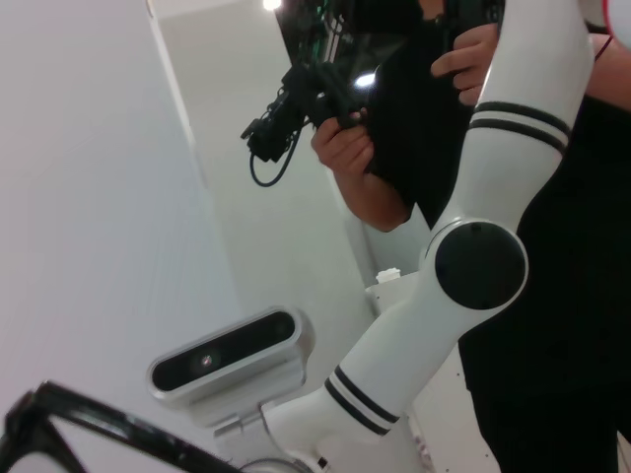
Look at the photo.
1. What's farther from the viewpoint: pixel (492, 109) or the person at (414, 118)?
the person at (414, 118)
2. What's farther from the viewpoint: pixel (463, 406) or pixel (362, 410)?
pixel (463, 406)
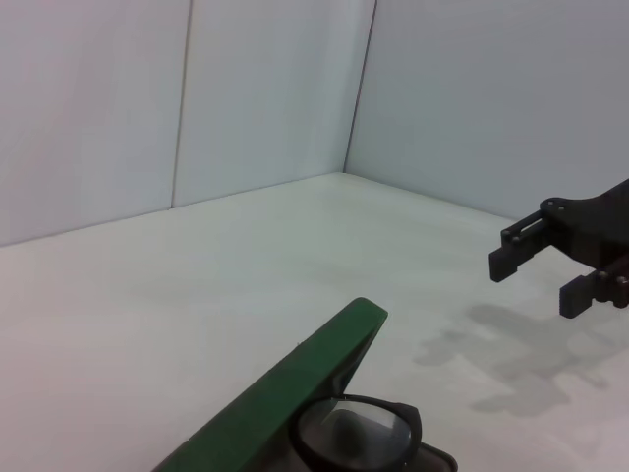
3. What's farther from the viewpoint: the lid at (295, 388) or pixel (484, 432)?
pixel (484, 432)
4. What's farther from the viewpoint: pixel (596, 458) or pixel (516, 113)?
pixel (516, 113)
